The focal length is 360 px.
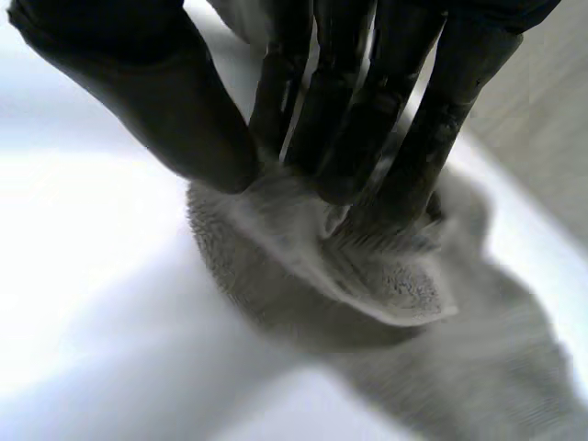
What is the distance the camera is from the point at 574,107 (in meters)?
0.567

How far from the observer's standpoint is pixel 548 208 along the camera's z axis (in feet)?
1.988

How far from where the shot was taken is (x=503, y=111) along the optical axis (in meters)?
0.643

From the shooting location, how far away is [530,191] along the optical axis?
62.4cm

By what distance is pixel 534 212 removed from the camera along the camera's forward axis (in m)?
0.590

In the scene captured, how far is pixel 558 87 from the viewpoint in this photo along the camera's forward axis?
57.9 centimetres

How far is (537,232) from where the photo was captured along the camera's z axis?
53.8cm

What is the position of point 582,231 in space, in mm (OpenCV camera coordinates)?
(469, 22, 575)

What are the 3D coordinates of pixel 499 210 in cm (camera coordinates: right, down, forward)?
(30.2, -1.0, 52.1)

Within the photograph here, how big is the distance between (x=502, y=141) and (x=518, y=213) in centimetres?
16.9

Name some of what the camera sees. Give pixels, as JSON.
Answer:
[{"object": "towel", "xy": [387, 275]}]

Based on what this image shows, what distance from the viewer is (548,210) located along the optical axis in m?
0.607

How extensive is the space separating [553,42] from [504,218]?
31.3cm

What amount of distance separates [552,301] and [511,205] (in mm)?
193

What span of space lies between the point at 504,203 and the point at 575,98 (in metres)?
0.205
